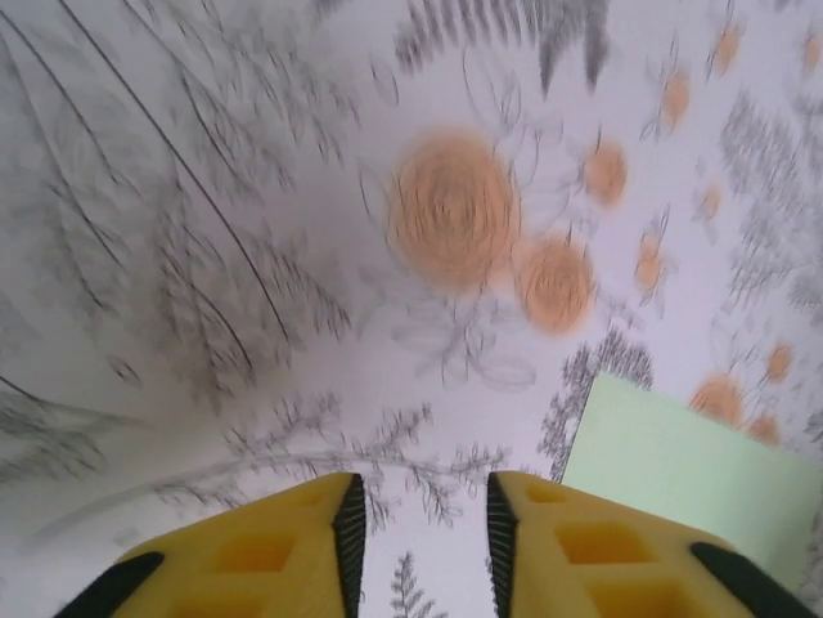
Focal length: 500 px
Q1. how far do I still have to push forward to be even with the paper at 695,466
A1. About 0.08 meters.

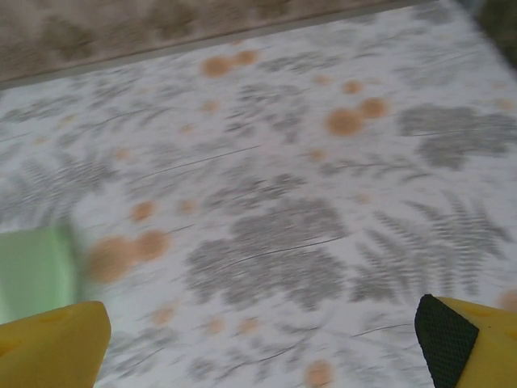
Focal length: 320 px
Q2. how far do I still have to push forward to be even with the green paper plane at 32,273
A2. About 0.17 meters.

